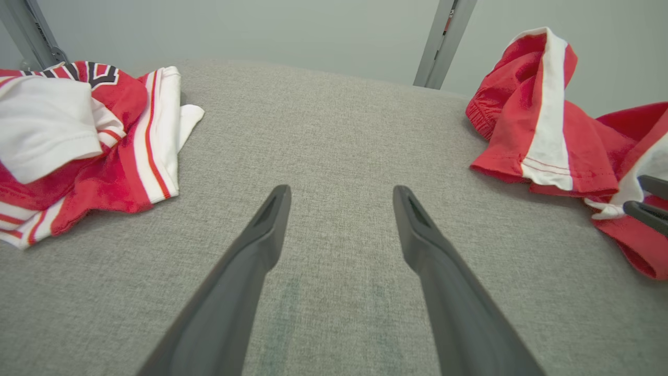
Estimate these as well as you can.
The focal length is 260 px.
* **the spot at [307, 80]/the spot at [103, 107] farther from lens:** the spot at [307, 80]
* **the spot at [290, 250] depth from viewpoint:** 15.5 centimetres
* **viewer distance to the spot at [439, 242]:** 7.4 centimetres
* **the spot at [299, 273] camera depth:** 14.6 centimetres
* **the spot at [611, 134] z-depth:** 20.4 centimetres
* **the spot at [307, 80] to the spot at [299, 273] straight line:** 26.1 centimetres
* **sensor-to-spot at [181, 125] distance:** 21.9 centimetres
